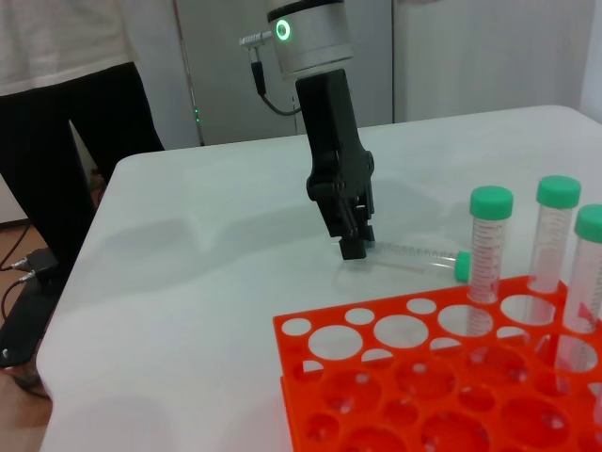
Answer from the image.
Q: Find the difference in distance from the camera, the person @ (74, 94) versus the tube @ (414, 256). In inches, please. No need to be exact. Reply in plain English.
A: I'd say 26 in.
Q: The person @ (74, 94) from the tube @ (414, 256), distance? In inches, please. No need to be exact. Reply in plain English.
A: That's roughly 36 in.
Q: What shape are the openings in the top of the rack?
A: The openings in the top of the rack are round.
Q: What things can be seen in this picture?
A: There is a robot arm with a black gripper, a red rack, clear tubes with green caps, a white table and part of a person in dark trousers.
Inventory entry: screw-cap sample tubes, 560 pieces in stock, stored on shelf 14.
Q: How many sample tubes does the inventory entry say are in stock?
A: The entry says 560 pieces are in stock.
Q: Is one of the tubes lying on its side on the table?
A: Yes, one of the tubes is lying on its side on the table.
